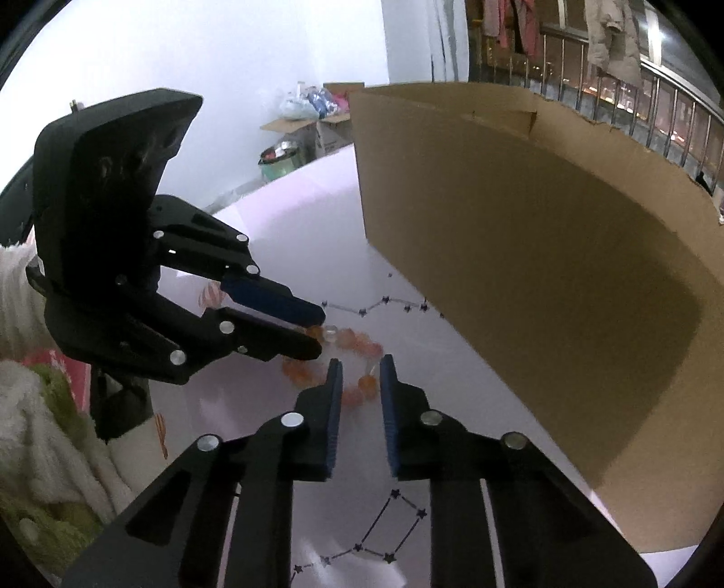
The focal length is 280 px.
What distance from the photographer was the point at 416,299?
0.547ft

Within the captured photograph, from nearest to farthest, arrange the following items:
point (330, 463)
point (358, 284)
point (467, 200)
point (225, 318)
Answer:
point (330, 463)
point (467, 200)
point (225, 318)
point (358, 284)

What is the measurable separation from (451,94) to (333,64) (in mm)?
1356

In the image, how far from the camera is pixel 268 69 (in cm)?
94.4

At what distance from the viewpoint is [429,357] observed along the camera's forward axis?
0.140m

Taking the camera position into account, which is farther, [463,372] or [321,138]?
[321,138]

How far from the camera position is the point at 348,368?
5.60 inches

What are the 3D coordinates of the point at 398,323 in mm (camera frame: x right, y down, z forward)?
(23, 13, 157)

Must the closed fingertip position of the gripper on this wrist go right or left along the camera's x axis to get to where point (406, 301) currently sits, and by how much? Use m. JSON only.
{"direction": "right", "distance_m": 0.028}

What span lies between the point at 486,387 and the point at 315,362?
0.091 meters

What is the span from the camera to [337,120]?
0.950 m

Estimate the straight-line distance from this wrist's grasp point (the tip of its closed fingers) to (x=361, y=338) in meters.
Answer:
0.029

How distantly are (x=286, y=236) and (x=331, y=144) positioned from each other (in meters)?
1.100

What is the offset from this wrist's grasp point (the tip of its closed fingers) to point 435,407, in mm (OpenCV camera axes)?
(35, 14, -7)

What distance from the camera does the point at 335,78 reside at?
3.522ft

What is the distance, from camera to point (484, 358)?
13.3 cm

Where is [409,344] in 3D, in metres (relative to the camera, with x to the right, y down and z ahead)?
(0.028, 0.023, 0.147)

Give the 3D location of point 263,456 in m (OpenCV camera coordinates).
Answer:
(-0.025, 0.040, 0.061)

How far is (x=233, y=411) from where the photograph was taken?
13.1 centimetres

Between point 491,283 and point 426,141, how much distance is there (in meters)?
0.062

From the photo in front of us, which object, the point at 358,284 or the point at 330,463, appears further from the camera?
the point at 358,284

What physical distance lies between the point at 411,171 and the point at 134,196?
0.136 meters

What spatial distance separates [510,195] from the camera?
7.2 cm

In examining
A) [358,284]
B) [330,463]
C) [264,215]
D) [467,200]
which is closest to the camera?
[330,463]

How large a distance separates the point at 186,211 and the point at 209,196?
137.4cm

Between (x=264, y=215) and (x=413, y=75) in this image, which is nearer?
(x=264, y=215)

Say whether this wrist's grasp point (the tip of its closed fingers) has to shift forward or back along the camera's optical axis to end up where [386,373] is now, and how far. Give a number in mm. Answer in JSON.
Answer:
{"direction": "back", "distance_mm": 24}
